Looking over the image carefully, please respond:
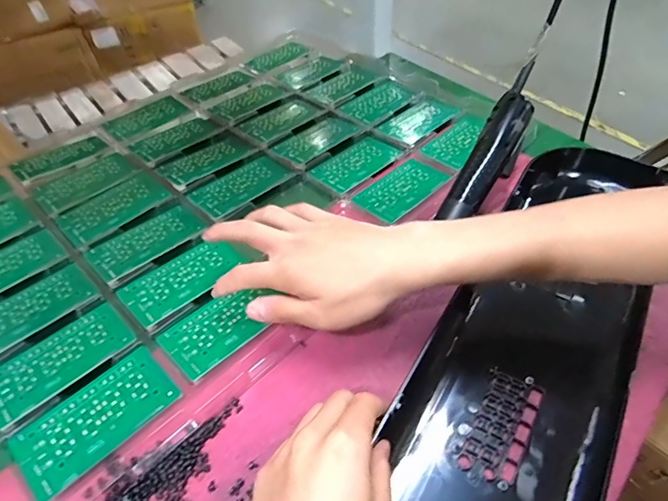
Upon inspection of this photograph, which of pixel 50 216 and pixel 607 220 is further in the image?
pixel 50 216

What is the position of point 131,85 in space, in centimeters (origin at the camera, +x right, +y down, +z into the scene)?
(-82.5, -67.5, 187.7)

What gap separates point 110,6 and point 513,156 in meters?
2.107

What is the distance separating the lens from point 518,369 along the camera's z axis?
1.416 feet

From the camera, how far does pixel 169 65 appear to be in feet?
6.493

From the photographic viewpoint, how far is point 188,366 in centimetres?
36.1

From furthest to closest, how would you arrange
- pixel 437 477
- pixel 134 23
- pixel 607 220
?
pixel 134 23 → pixel 437 477 → pixel 607 220

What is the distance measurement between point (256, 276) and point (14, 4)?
2.104m

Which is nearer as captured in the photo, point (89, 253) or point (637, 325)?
point (637, 325)

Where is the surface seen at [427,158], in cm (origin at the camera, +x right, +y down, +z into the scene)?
(11.0, -10.8, 52.1)

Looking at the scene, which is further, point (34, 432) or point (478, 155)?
point (478, 155)

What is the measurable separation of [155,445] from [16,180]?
1.232ft

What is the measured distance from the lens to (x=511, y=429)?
12.79 inches

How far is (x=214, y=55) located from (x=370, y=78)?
5.352 feet

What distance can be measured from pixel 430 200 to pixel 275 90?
12.25 inches

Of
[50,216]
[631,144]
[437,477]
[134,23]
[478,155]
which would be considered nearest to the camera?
[437,477]

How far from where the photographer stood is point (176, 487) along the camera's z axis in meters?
0.315

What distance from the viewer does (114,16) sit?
1985 millimetres

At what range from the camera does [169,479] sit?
31.9 cm

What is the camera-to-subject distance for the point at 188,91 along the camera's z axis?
0.651 m

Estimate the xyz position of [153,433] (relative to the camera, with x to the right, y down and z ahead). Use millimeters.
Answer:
(-132, 135, 337)

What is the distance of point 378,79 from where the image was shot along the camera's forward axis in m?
0.654

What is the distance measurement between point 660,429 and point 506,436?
387 millimetres
